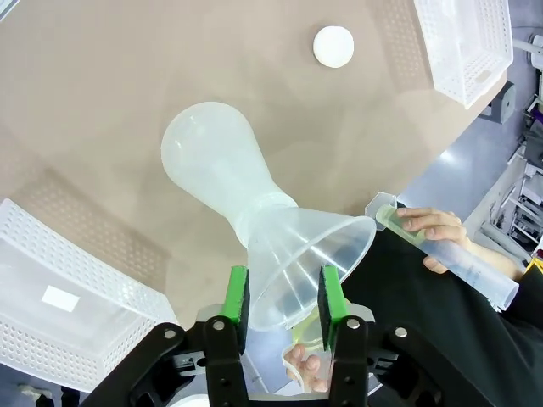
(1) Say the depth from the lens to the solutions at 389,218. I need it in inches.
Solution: Roughly 17in.
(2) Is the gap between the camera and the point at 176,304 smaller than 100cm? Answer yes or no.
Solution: Yes.
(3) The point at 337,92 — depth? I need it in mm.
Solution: Roughly 382mm.
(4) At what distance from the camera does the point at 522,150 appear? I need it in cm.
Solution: Roughly 307cm.
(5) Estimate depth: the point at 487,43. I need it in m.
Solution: Roughly 0.44m.
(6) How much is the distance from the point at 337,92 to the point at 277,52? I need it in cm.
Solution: Roughly 11cm.
